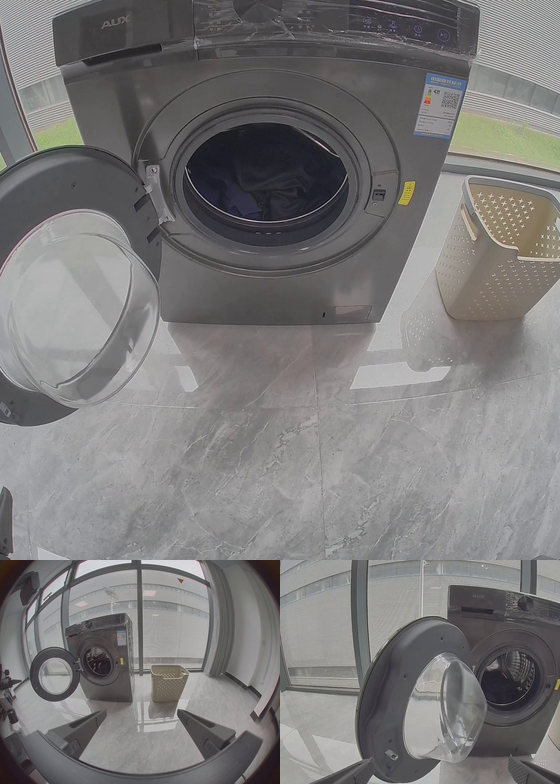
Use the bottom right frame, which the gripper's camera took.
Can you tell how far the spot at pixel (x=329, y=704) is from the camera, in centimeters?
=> Looks like 134.4 cm.
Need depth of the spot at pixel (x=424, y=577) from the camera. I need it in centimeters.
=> Close to 115.2 cm.
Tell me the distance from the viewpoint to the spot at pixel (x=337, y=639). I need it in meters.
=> Roughly 1.447 m from the viewpoint.
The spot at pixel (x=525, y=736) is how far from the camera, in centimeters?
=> The camera is 59.3 cm from the spot at pixel (x=525, y=736).
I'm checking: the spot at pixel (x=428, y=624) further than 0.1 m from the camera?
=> Yes
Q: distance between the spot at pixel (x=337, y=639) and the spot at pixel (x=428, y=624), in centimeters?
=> They're about 149.4 cm apart.
